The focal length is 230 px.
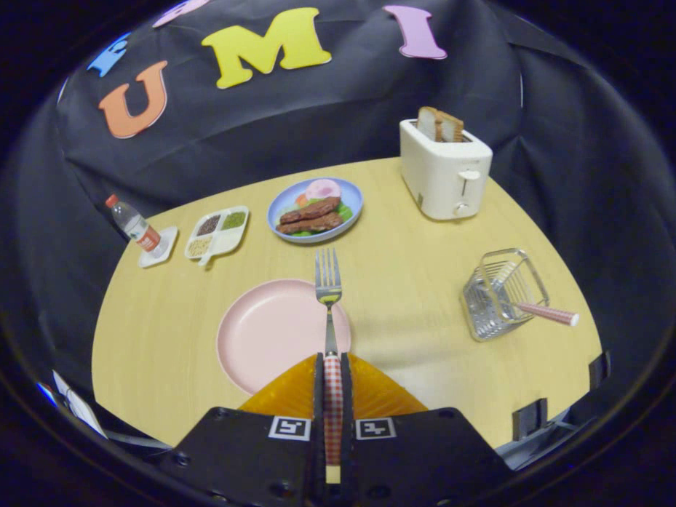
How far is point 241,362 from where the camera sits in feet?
0.926

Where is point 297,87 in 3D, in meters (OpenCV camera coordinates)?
(-0.118, -0.550, 0.500)

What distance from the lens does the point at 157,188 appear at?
2.133 ft

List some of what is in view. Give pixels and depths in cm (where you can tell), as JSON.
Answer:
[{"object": "fork", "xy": [328, 294], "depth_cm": 18.0}, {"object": "white toaster", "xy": [445, 169], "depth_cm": 32.0}, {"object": "wire cutlery holder", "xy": [500, 294]}, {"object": "divided white dish", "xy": [218, 233], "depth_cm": 47.7}, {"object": "wooden table", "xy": [407, 279], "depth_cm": 35.4}, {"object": "pink plate", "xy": [265, 334], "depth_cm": 31.5}]

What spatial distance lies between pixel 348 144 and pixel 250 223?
0.433 metres

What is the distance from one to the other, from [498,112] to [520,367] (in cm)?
92.5

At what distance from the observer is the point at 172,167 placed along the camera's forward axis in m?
0.609

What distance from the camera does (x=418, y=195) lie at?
1.412 ft

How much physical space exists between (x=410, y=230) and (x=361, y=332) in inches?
9.11

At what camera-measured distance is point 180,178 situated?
2.141ft

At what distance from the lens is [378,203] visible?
0.491 metres

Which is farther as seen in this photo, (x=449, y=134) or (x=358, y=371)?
(x=449, y=134)

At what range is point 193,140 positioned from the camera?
560 mm

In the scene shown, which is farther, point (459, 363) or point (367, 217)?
point (367, 217)

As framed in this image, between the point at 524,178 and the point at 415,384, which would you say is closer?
the point at 415,384

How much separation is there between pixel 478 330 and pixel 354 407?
0.253 metres

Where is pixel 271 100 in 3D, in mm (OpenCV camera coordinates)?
(-196, -513, 521)

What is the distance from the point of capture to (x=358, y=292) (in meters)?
0.354
